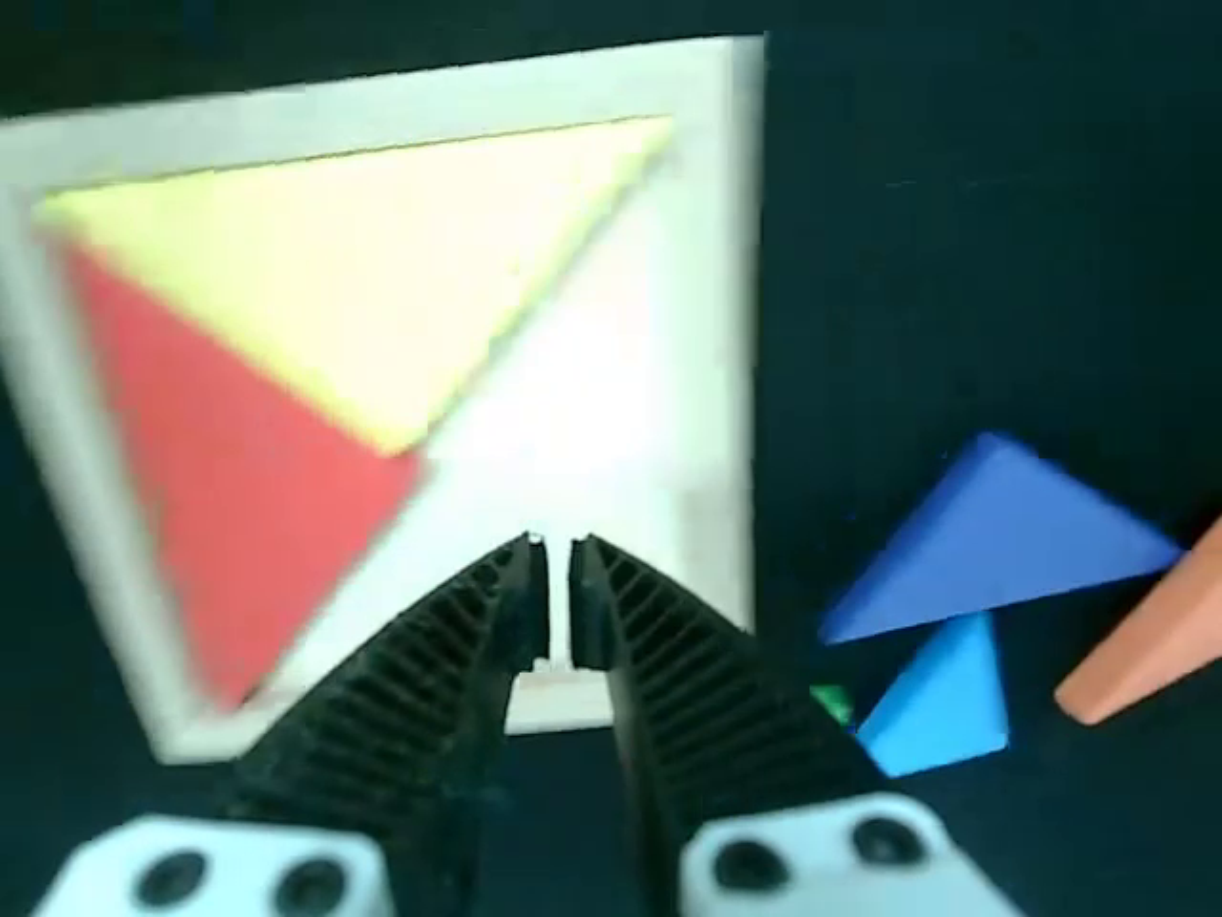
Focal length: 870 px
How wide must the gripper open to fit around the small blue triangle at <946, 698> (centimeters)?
2.7 cm
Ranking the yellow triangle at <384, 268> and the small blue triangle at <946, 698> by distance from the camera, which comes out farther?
the small blue triangle
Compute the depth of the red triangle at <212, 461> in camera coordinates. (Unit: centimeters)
15.8 cm
